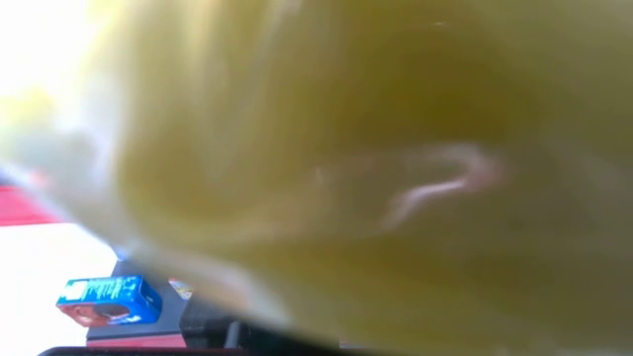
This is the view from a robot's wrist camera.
Q: How far does the spot at pixel (x=146, y=316) lie from the point of view of this shot, in mm?
A: 603 mm
Q: How far does the spot at pixel (x=72, y=288) lie from the point of view of this shot, in mm?
A: 553 mm
Q: How far does the spot at pixel (x=139, y=310) lie from the point of view of this shot, in mm?
A: 586 mm
Q: How far does the spot at pixel (x=151, y=331) lie from the point of view of this shot, in mm?
A: 587 mm
Q: How far does the spot at pixel (x=140, y=324) lie from the point of view of this shot, in mm?
A: 610 mm
Q: Using depth, how far is the spot at pixel (x=140, y=324) from the spot at pixel (x=72, y=288), in mm?
A: 136 mm
